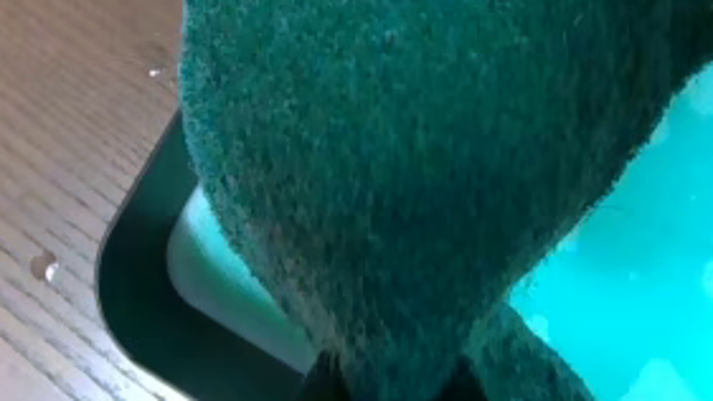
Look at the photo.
(1) Compute the norm of the vector from the surface at 341,115 to the fuzzy sponge located at 412,105.
Solution: 7 millimetres
(2) i need the depth for the fuzzy sponge located at 412,105
Solution: 81 millimetres
(3) How far does the surface at 138,356 lie from the point of view of this shot?
Solution: 205 millimetres
(4) How far from the surface at 277,369 is the surface at 397,67?
Solution: 168 millimetres
(5) What is the distance between the camera and the surface at 74,315?
Solution: 252 millimetres
(6) Please verify whether the lens is less than 500 millimetres from the surface at 277,369.
Solution: yes
(7) i need the depth for the surface at 397,67
Solution: 81 millimetres
(8) What's the distance from my viewpoint to the surface at 194,389?
Solution: 207 millimetres
